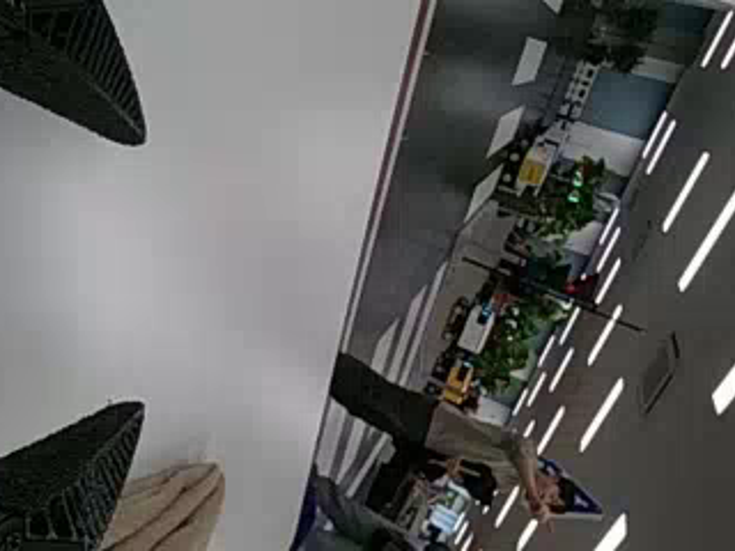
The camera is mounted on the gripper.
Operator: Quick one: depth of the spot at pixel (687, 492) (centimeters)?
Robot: Roughly 380.7 centimeters.
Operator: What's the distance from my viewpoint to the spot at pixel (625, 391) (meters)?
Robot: The camera is 5.949 meters from the spot at pixel (625, 391).
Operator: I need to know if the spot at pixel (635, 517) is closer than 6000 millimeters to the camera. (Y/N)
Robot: Y.
